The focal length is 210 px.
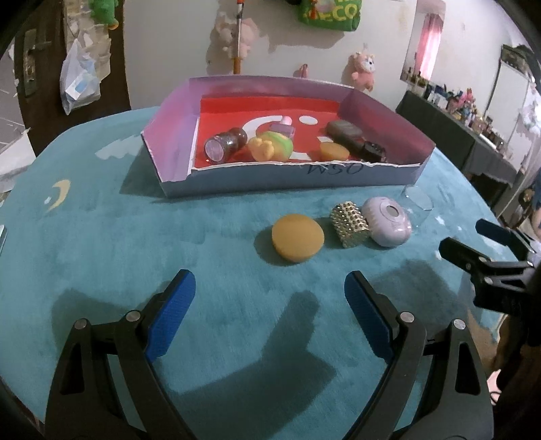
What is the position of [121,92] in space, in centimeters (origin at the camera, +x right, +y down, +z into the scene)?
(-86.2, -71.9, 83.3)

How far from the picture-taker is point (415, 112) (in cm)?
100.9

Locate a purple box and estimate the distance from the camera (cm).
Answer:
(176,149), 21.4 cm

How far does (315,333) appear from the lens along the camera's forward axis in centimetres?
11.5

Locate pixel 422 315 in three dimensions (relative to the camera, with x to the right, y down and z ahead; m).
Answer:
(0.125, 0.081, 0.121)

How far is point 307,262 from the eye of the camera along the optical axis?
0.151 meters

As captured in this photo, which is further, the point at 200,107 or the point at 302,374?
the point at 200,107

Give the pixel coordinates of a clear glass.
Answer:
[418,205]

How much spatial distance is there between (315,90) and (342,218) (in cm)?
28.9

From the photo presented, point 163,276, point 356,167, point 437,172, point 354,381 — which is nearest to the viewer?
point 354,381

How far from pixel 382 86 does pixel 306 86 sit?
119.5 cm

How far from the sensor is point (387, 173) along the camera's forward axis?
0.201 metres

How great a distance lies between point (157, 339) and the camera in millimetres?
62

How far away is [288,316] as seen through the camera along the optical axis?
4.81 inches

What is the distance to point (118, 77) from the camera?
75.4cm

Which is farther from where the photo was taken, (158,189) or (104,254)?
(158,189)

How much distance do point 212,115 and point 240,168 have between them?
0.210 metres

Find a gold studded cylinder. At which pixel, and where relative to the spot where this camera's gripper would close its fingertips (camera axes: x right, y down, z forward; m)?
(350, 223), offset (0.063, -0.029, 0.022)

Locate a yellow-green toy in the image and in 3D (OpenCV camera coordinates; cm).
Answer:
(271, 146), at (0.2, -6.7, 19.3)

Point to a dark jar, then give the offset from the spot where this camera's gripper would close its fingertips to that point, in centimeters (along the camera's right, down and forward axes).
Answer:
(225, 146), offset (-4.4, -10.6, 7.2)

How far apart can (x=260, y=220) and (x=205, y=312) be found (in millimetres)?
86

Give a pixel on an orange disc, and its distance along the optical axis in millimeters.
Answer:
(298, 238), 145 millimeters

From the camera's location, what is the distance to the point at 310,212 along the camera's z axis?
185 mm
